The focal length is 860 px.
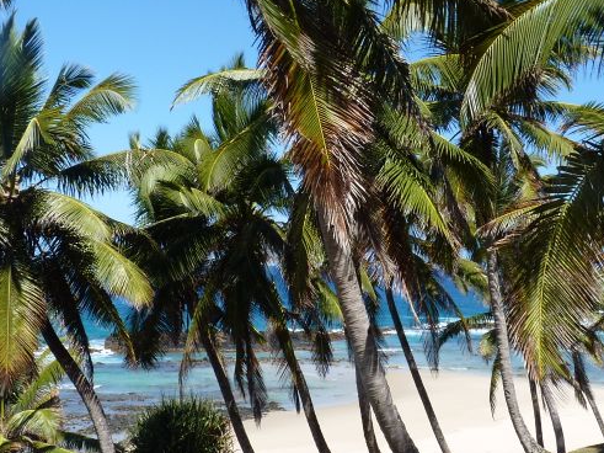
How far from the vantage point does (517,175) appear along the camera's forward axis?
16675 mm

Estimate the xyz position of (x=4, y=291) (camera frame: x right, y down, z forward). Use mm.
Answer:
(-4275, 932, 12509)

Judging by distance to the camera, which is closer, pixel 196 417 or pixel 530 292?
pixel 530 292

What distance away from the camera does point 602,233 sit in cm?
750

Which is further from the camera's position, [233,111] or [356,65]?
[233,111]

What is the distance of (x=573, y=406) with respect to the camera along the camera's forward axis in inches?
1630

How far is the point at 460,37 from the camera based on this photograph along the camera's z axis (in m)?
9.23

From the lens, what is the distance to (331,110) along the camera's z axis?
8494mm

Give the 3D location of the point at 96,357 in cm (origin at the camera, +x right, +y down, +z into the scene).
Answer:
(-1721, 1102, 7270)

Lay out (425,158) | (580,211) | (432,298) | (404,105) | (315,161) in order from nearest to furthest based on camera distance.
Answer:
(580,211) → (315,161) → (404,105) → (425,158) → (432,298)

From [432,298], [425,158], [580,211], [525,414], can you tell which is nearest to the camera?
[580,211]

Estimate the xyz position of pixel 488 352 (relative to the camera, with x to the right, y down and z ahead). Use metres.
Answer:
(6.76, 4.56, 30.87)

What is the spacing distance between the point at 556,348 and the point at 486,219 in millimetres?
8053

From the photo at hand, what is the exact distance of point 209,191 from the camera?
1496 cm

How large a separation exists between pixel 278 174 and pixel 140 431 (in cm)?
590

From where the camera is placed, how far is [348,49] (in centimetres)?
947

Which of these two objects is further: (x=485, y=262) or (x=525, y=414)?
(x=525, y=414)

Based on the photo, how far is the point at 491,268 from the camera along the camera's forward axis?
17152 millimetres

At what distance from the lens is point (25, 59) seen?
13.4 meters

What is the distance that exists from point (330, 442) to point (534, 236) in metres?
28.8

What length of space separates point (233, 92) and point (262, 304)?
4.03m

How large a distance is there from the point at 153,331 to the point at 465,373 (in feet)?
151

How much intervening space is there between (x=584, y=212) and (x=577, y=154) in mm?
616
